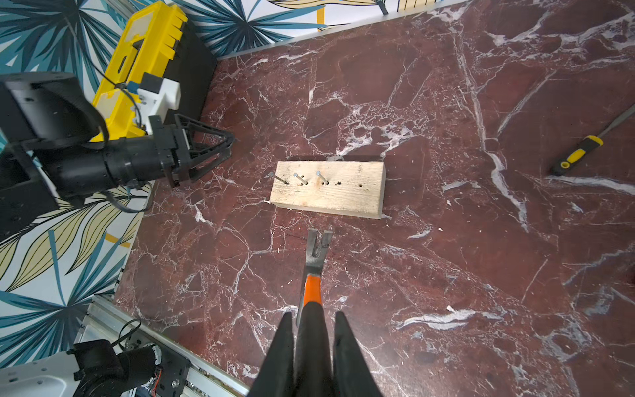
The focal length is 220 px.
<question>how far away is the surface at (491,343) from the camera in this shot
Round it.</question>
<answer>It's about 28 cm away.</answer>
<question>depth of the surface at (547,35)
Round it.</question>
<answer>About 35 cm.</answer>
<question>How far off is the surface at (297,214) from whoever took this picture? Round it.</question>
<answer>That's 44 cm.</answer>
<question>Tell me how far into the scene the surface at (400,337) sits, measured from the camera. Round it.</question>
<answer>The camera is 32 cm from the surface at (400,337).</answer>
